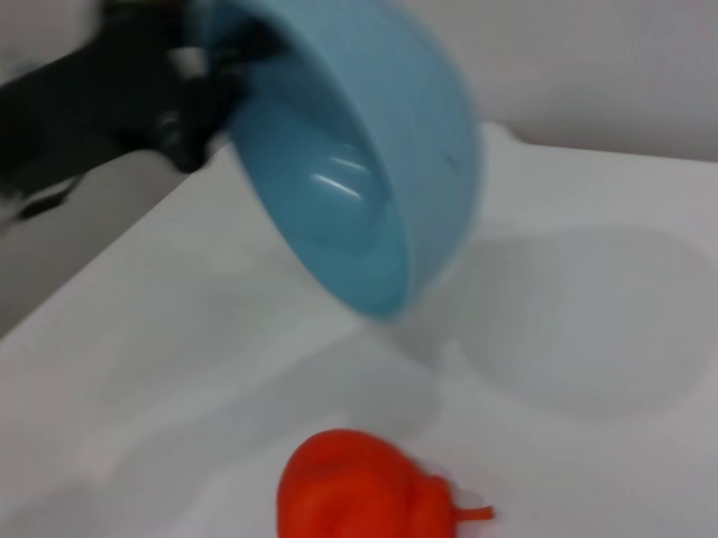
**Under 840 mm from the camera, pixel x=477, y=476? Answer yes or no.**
Yes

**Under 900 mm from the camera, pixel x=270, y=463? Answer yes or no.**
Yes

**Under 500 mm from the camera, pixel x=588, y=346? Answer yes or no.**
Yes

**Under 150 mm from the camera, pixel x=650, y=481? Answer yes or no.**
No

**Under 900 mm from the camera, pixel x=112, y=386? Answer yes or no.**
Yes

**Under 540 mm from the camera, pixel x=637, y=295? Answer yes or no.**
Yes

